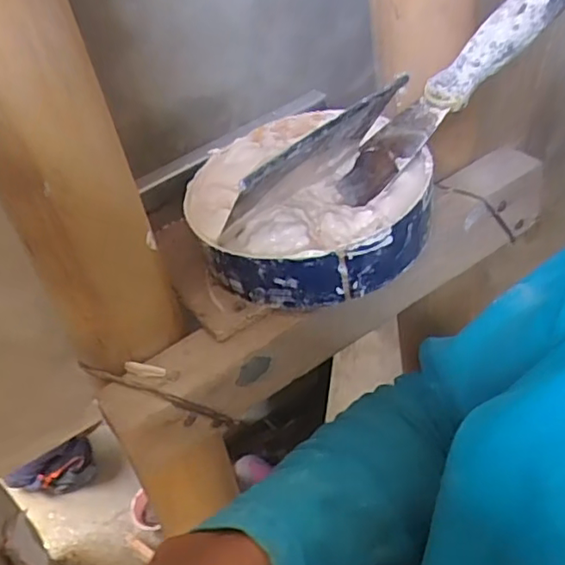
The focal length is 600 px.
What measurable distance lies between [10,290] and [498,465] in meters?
0.348

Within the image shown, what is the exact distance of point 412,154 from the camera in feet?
1.170

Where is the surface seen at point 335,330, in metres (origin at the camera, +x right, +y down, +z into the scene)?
(0.031, 0.028, 0.356)

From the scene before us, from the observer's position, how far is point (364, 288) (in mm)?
325

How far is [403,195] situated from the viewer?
346 millimetres

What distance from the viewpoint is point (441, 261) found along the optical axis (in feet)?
1.294

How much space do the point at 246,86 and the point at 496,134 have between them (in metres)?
0.447

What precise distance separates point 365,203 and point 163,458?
7.29 inches

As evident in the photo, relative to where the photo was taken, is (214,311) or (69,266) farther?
(214,311)

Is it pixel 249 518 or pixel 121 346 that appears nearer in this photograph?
pixel 249 518

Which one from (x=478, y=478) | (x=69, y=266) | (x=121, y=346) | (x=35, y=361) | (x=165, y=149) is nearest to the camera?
(x=478, y=478)

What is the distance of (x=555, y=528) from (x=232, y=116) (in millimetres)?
359

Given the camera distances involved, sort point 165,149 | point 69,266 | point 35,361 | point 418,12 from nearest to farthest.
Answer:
point 69,266, point 418,12, point 165,149, point 35,361

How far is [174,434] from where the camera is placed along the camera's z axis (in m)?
0.320

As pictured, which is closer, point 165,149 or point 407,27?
point 407,27

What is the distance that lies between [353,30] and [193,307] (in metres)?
0.287

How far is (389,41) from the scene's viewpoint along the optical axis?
0.380 m

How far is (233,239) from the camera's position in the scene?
0.343m

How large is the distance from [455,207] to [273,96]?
0.644ft

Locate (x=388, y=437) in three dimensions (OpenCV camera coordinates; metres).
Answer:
(0.062, 0.090, 0.348)

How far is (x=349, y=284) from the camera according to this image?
32.1 centimetres

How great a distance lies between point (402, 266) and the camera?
334 mm

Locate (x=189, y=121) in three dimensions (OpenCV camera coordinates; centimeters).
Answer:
(-7.0, -12.1, 44.9)
